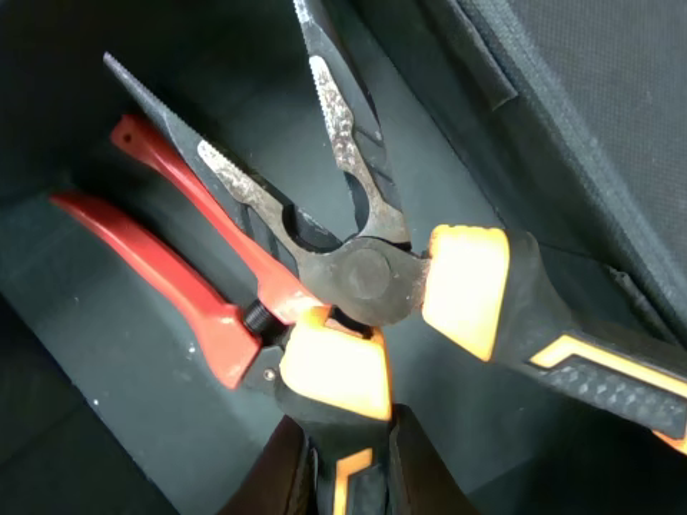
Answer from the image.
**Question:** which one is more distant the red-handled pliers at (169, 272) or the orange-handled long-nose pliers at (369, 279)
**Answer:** The red-handled pliers lies farther out.

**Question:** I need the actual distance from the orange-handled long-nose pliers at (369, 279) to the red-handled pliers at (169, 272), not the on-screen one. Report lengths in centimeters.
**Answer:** About 11.6 centimeters, straight-line.

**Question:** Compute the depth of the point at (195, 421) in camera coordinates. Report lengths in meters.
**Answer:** The point at (195, 421) sits about 0.186 meters away.

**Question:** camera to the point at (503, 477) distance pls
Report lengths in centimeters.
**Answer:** The depth is 17.8 centimeters.

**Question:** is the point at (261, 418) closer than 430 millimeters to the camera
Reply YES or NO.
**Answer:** YES

